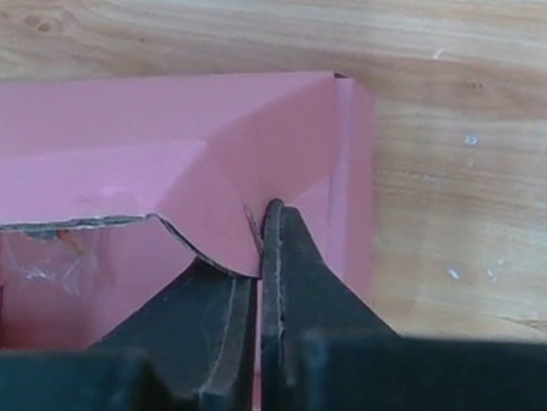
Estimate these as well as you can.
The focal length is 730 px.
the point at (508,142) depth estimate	21.4 cm
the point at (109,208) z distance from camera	10.4 cm
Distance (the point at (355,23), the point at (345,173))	4.9 cm
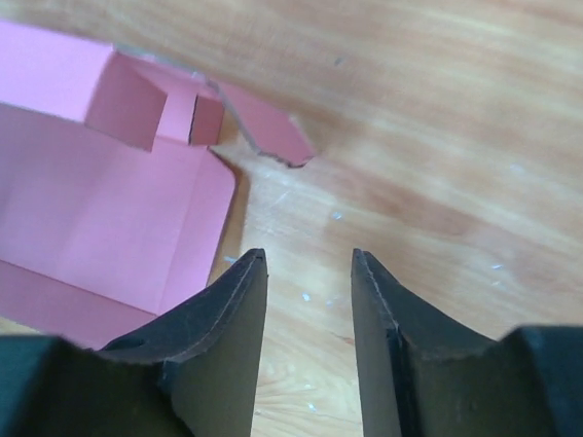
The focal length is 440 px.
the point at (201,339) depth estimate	7.7 cm
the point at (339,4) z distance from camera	17.7 cm
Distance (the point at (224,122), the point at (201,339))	13.5 cm
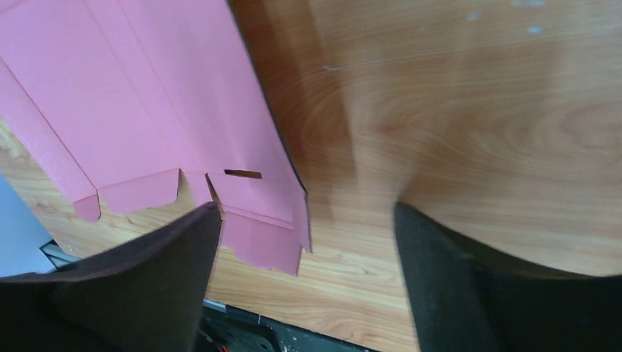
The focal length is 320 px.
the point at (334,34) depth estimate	12.1 cm
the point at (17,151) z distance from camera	31.2 cm
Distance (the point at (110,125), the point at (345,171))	15.5 cm
